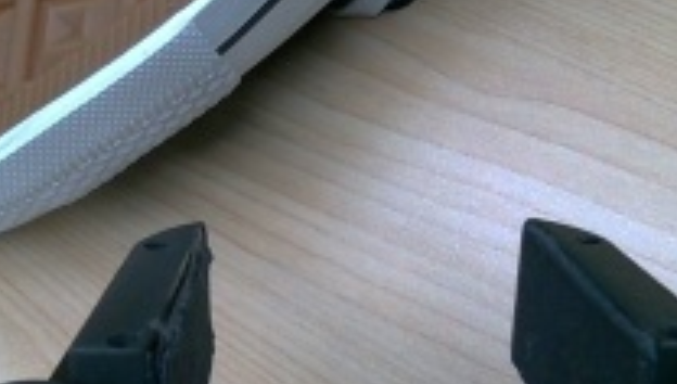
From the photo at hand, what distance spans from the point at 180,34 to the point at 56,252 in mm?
75

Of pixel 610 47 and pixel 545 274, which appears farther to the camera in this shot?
pixel 610 47

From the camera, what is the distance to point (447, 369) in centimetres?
15.6

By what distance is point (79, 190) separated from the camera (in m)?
0.149

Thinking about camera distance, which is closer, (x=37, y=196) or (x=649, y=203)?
(x=37, y=196)

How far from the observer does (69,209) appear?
178mm

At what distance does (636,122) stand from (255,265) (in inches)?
4.00

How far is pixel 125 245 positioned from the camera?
17.3 cm

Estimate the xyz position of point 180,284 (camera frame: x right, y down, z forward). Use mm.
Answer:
(-19, 11, 84)

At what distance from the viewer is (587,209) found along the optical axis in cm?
17.2

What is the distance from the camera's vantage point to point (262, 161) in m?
0.182

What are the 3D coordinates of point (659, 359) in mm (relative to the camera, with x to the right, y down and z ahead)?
(31, 17, 70)

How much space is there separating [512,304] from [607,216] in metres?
0.032

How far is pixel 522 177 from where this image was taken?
0.578 ft

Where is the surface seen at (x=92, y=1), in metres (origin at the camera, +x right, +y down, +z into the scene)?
(-0.048, -0.037, 0.137)

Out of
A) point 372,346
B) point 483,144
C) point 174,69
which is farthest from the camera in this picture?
point 483,144

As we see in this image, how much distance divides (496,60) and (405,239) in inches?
2.26

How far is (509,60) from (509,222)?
47 mm

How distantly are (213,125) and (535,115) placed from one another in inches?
3.28

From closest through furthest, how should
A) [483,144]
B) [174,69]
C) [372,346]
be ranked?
[174,69], [372,346], [483,144]

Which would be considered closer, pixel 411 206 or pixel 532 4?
pixel 411 206

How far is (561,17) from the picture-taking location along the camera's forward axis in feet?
0.646

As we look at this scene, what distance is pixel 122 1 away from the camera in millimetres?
135
